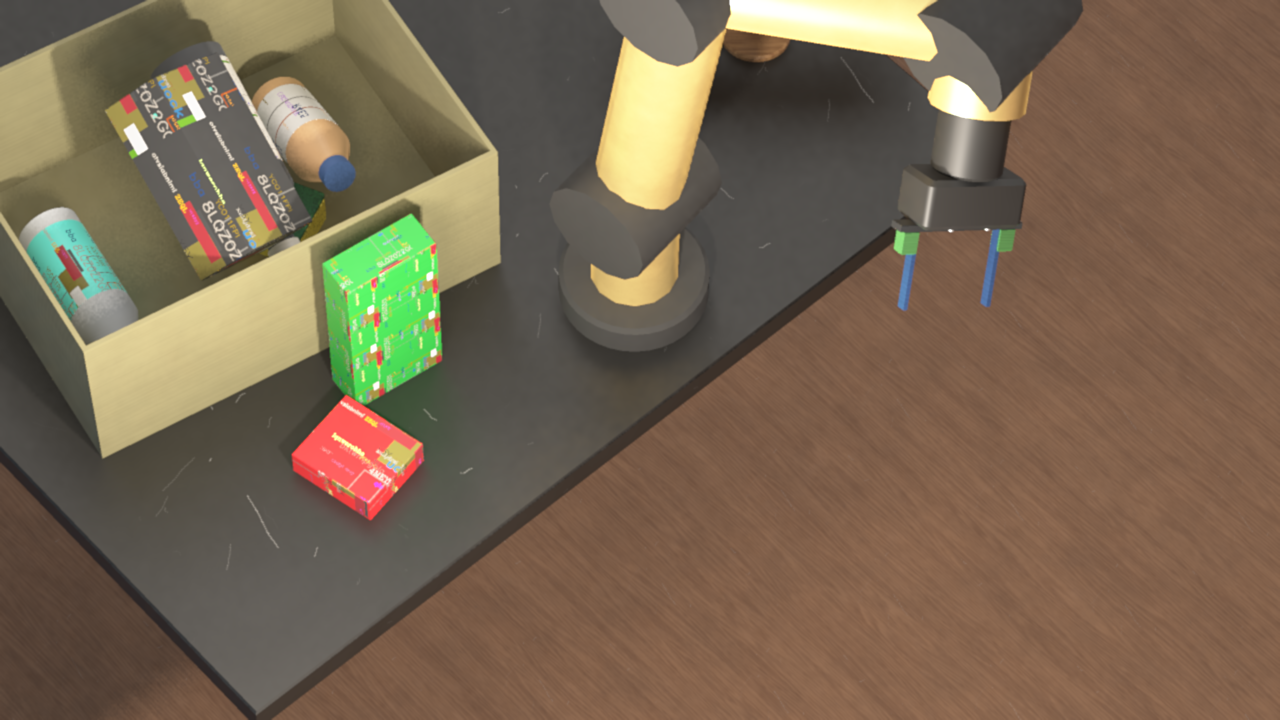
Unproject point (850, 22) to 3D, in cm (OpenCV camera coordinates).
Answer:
(16.5, -26.5, 331.5)

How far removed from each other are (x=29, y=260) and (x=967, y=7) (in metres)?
0.843

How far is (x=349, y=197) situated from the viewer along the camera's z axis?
3.821 meters

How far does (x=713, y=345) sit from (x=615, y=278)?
11.6 cm

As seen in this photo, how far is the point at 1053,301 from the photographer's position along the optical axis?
4555 millimetres

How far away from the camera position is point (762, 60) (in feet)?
12.828

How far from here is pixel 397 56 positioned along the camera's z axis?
376.9 cm

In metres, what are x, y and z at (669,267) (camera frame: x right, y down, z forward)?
(0.026, -0.081, 3.698)

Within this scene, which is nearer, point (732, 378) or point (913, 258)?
point (913, 258)

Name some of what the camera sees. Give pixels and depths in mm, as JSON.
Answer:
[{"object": "box", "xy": [208, 165], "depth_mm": 3592}]

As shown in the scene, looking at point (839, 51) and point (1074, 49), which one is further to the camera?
point (1074, 49)

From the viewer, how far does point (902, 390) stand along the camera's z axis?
4491 millimetres

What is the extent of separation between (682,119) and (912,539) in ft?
3.381

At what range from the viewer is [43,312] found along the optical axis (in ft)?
11.846

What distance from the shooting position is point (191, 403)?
3683 mm

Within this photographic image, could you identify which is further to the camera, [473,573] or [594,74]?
[473,573]

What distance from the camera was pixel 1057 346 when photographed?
178.11 inches

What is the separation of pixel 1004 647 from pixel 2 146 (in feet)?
3.922
